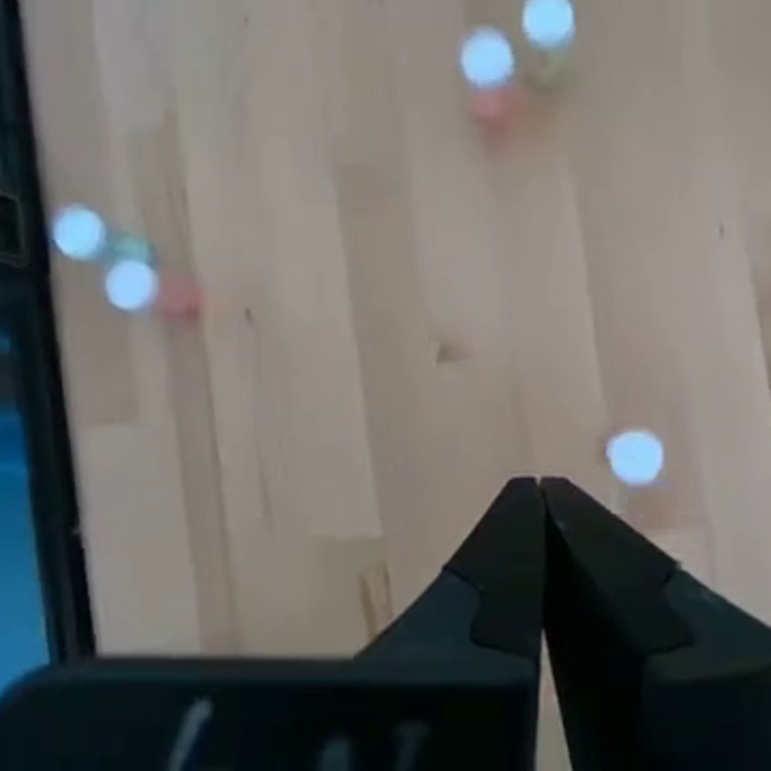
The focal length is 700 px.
Prompt: open gripper how much for the reddish bottle?
Response: Approx. 2.8 centimeters

Prompt: What's the camera depth reading for the reddish bottle?
Response: Approx. 34.1 centimeters

